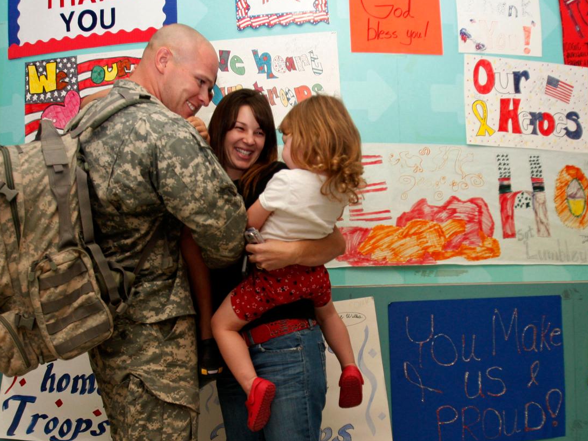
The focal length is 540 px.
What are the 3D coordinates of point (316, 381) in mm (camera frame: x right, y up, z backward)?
(62, -446, -1492)

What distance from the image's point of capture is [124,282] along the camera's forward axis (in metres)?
1.37

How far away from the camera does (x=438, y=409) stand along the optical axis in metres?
2.19

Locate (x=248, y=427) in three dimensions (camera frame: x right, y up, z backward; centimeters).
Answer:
(-13, -62, -161)

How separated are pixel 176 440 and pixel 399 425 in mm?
1098

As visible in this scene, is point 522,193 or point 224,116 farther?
point 522,193

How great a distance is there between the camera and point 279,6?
2222mm

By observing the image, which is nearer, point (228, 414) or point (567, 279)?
point (228, 414)

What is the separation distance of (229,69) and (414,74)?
78 centimetres

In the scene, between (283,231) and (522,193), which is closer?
(283,231)

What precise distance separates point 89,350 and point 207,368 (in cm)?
33

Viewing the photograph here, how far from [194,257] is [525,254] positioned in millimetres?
1472

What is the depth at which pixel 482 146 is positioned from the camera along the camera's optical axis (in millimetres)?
2278

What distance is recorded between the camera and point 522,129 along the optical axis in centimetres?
230

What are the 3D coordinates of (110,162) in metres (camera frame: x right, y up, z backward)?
(-0.46, 0.15, -1.35)

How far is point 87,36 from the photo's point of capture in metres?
2.27

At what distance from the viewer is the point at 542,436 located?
88.2 inches

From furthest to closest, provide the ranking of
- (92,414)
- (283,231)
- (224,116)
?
(92,414) > (224,116) > (283,231)

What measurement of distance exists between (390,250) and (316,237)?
741mm

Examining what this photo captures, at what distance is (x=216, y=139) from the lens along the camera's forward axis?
1795 millimetres

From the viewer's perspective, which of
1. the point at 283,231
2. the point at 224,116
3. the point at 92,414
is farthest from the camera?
the point at 92,414

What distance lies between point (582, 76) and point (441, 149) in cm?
76

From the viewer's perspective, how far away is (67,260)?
50.8 inches
